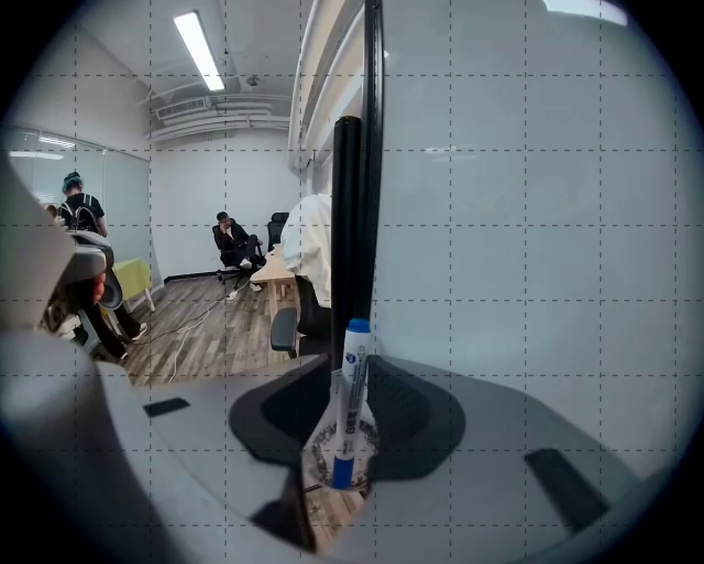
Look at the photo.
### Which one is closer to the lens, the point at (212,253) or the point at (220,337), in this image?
The point at (220,337), I think.

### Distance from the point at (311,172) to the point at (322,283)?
About 240.0 cm.

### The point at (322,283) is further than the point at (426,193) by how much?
Around 70.0 cm, I think.

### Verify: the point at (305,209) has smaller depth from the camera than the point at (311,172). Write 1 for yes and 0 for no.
1

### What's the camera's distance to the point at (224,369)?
It's roughly 101.8 cm from the lens.

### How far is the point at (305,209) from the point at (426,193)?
roughly 77.9 cm

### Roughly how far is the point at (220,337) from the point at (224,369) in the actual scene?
Estimated: 44.2 cm.

